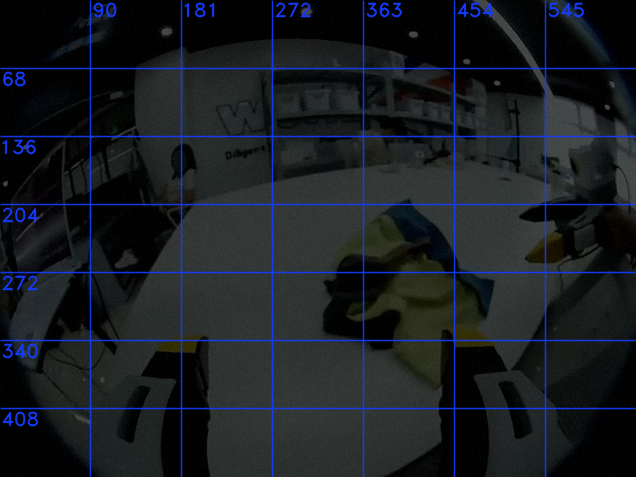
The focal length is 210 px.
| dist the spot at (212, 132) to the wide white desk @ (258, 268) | 2523 mm. |
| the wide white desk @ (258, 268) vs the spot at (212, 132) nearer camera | The wide white desk @ (258, 268). |
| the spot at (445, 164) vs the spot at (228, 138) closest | The spot at (445, 164). |
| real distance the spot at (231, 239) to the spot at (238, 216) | 181 mm. |
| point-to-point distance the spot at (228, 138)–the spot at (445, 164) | 2369 mm. |
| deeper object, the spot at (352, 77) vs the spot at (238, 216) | The spot at (352, 77). |
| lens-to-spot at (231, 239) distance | 505 mm. |
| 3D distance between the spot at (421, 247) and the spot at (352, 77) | 2823 mm. |
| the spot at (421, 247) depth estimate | 312 mm. |
